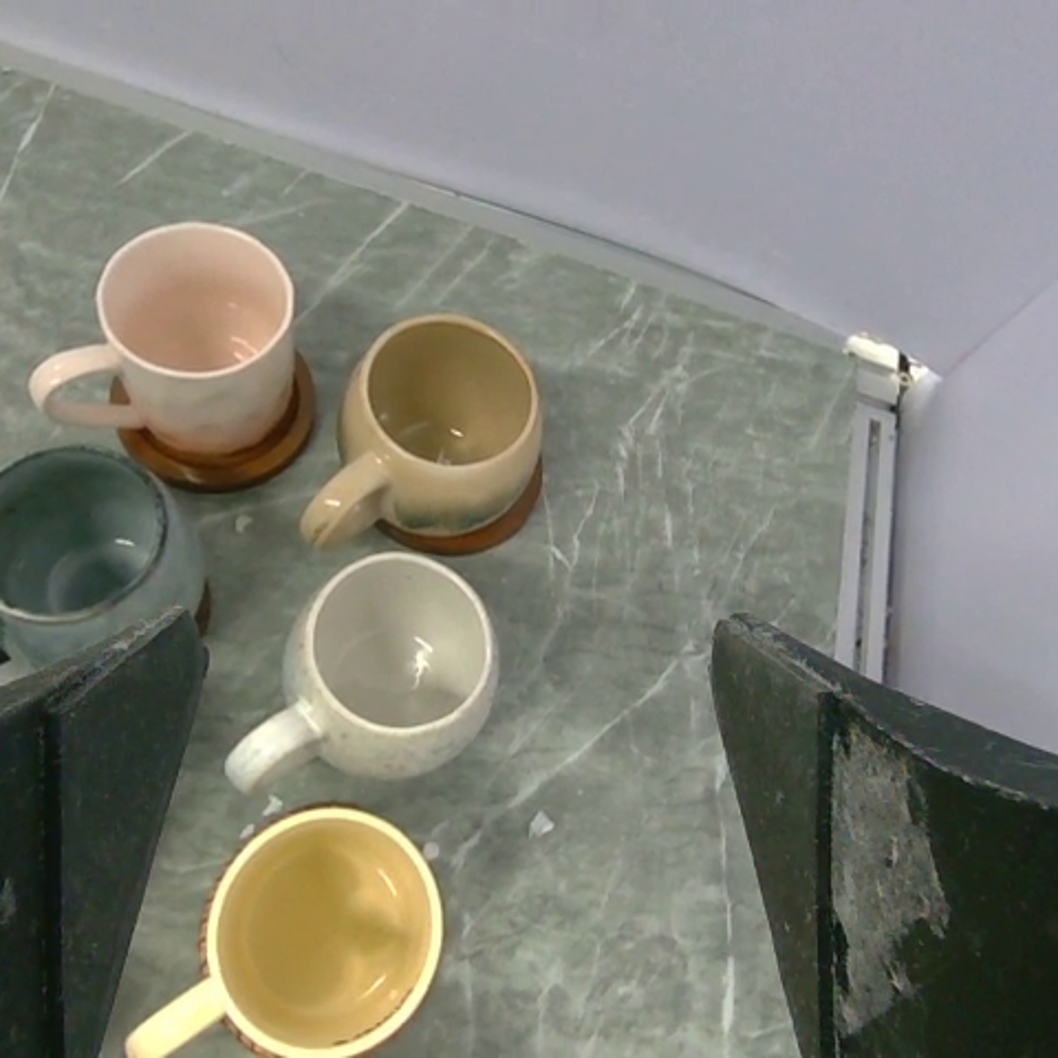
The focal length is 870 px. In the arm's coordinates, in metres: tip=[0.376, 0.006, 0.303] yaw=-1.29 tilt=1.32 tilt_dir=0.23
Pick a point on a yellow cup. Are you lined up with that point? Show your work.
Yellow cup: pixel (322, 931)
Where the gripper would land if lowered straight down: (373, 814)
Gap right in the image ≈ -0.021 m
Gap up in the image ≈ -0.051 m
Image right, in the arm's axes = (cos(yaw), sin(yaw)) = (cos(-1.29), sin(-1.29)) = (0.277, -0.961)
Image up, in the arm's axes = (-sin(yaw), cos(yaw)) = (0.961, 0.277)
Move = gap right · image right + gap up · image up = -0.021 · (0.277, -0.961) + (-0.051) · (0.961, 0.277) = (-0.055, 0.006) m
New position = tip + move = (0.376, 0.006) + (-0.055, 0.006) = (0.321, 0.012) m
Distance to move = √((-0.055)² + 0.006²) = 0.055 m
Lined up (within 0.02 m)? 0.055 ≥ 0.02, so no
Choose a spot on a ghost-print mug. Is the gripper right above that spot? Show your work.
Ghost-print mug: pixel (391, 666)
Where the gripper would land if lowered straight down: (373, 814)
Gap right in the image ≈ 0.003 m
Gap up in the image ≈ 0.070 m
Image right, in the arm's axes = (cos(yaw), sin(yaw)) = (cos(-1.29), sin(-1.29)) = (0.277, -0.961)
Image up, in the arm's axes = (-sin(yaw), cos(yaw)) = (0.961, 0.277)
Move = gap right · image right + gap up · image up = 0.003 · (0.277, -0.961) + 0.070 · (0.961, 0.277) = (0.068, 0.017) m
New position = tip + move = (0.376, 0.006) + (0.068, 0.017) = (0.444, 0.023) m
Distance to move = √(0.068² + 0.017²) = 0.070 m
Lined up (within 0.02 m)? 0.070 ≥ 0.02, so no
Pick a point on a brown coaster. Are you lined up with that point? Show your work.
Brown coaster: pixel (230, 472)
Where the gripper would land if lowered straight down: (373, 814)
Gap right in the image ≈ -0.086 m
Gap up in the image ≈ 0.170 m
Image right, in the arm's axes = (cos(yaw), sin(yaw)) = (cos(-1.29), sin(-1.29)) = (0.277, -0.961)
Image up, in the arm's axes = (-sin(yaw), cos(yaw)) = (0.961, 0.277)
Move = gap right · image right + gap up · image up = -0.086 · (0.277, -0.961) + 0.170 · (0.961, 0.277) = (0.140, 0.130) m
New position = tip + move = (0.376, 0.006) + (0.140, 0.130) = (0.516, 0.136) m
Distance to move = √(0.140² + 0.130²) = 0.191 m
Lined up (within 0.02 m)? 0.191 ≥ 0.02, so no
